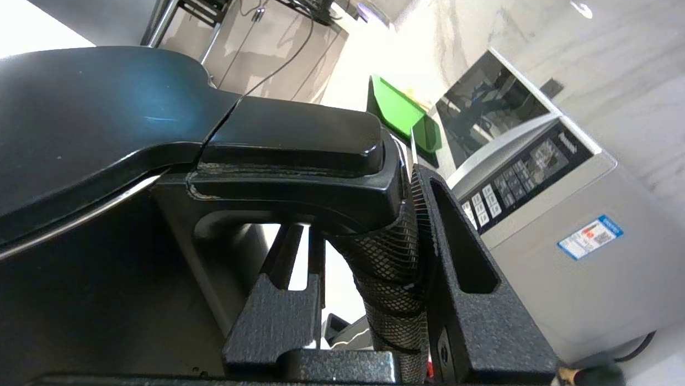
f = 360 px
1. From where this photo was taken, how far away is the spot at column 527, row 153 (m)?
0.443 m.
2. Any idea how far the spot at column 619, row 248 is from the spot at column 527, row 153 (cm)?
15.4 cm.
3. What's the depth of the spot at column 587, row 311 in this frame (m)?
0.500 m.
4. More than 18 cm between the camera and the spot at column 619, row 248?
Yes.
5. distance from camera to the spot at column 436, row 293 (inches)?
3.4 in.
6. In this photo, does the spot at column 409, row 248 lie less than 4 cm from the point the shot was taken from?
No.
